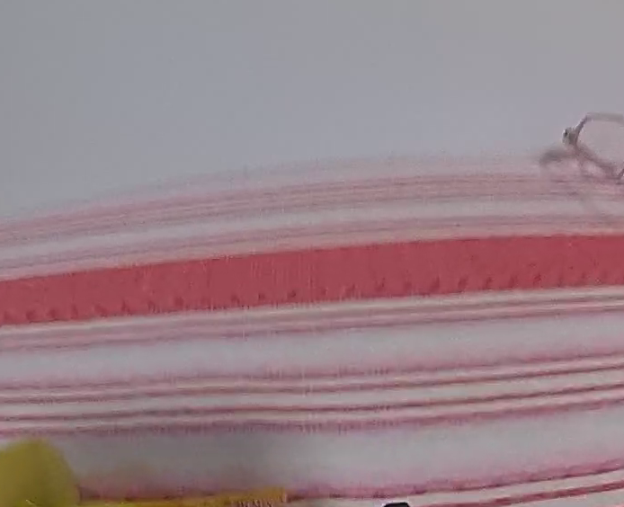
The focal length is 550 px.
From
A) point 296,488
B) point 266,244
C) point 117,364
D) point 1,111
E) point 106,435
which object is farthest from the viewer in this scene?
point 1,111

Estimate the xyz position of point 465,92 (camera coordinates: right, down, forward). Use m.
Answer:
(0.111, -0.114, 0.367)

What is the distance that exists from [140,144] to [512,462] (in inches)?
12.01

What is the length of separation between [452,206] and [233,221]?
0.133m

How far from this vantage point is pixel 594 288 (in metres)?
0.258

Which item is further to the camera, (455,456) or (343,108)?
(343,108)

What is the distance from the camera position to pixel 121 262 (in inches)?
11.74

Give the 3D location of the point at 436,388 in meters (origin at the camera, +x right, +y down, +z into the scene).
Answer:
(0.050, 0.050, 0.207)

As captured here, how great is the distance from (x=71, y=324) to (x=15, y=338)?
0.031 m

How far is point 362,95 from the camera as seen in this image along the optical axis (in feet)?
1.196

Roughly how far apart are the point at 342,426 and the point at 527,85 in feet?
0.963

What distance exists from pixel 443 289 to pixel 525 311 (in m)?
0.041

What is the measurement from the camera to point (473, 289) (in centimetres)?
26.0

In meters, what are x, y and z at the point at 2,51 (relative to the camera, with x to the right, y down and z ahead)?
(-0.196, -0.147, 0.315)

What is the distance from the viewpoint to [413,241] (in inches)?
11.70

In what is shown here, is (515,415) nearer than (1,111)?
Yes

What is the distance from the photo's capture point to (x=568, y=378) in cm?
20.8

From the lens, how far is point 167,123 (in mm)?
361

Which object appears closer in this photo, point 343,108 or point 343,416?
point 343,416

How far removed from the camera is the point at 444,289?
0.260m

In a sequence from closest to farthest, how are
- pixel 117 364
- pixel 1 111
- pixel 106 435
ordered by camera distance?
pixel 106 435
pixel 117 364
pixel 1 111

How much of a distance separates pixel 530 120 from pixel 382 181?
131 mm

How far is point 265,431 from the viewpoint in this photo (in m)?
0.192
